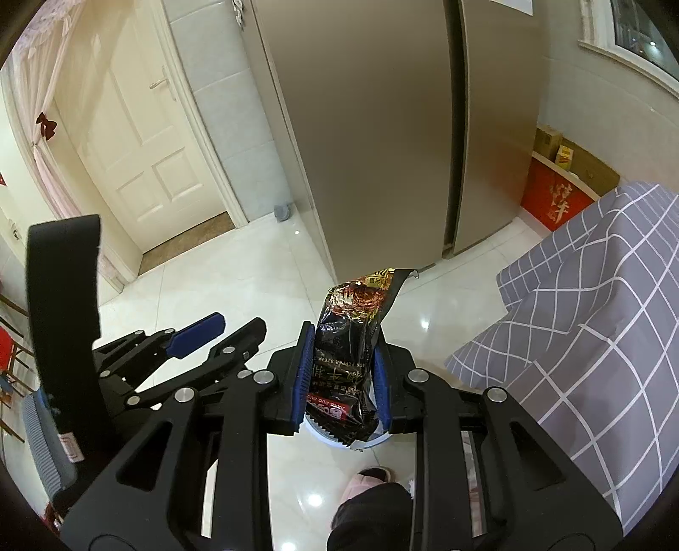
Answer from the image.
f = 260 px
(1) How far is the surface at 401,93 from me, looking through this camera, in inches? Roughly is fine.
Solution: 19in.
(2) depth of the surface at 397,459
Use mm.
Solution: 560mm.
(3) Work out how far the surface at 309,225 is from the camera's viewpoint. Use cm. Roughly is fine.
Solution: 100cm.
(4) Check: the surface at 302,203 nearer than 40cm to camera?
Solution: No.
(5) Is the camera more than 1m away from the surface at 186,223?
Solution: Yes.
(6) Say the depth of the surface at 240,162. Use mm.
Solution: 1181mm.
